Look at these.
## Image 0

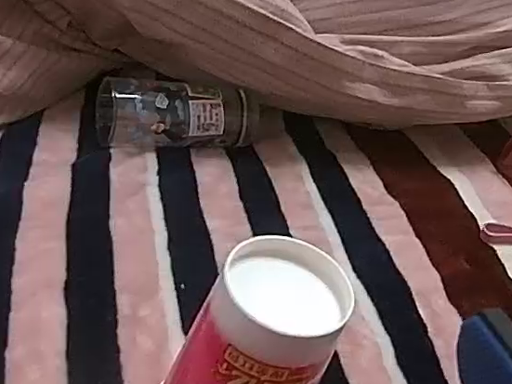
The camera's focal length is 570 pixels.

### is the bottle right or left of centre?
left

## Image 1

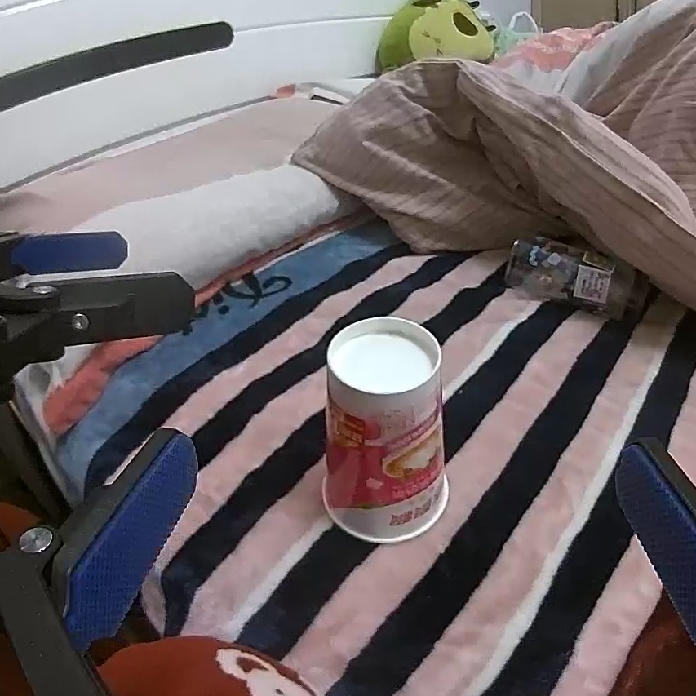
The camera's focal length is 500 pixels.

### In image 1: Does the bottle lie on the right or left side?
right

